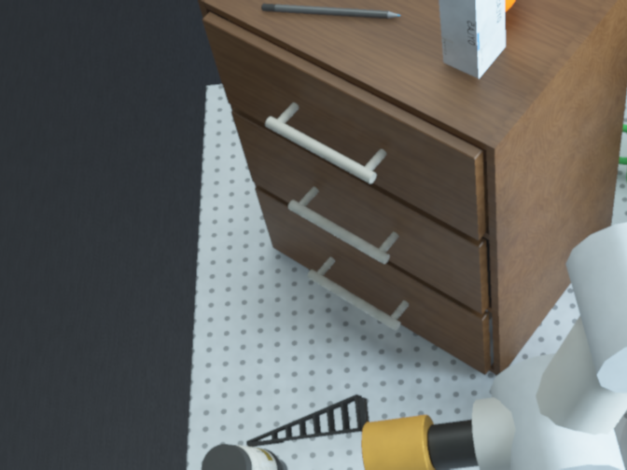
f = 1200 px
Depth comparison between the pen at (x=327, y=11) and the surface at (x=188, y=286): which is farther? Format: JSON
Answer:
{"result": "surface at (x=188, y=286)"}
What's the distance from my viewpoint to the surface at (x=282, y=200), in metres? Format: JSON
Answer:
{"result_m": 1.40}
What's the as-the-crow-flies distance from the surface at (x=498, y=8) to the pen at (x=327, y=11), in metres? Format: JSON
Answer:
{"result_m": 0.18}
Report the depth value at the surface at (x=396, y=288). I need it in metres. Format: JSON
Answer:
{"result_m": 1.36}
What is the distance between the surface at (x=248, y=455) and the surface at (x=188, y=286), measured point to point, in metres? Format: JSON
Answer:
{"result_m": 1.44}
